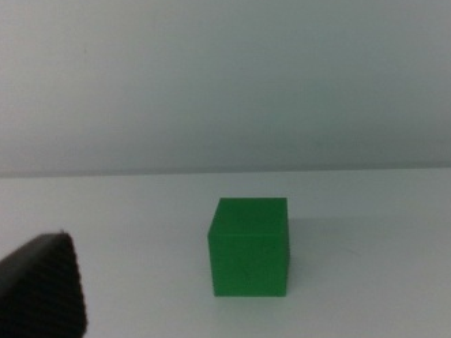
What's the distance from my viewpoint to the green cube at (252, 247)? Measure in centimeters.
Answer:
41.4 centimeters.
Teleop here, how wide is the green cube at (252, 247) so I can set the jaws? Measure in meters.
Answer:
0.055 meters.
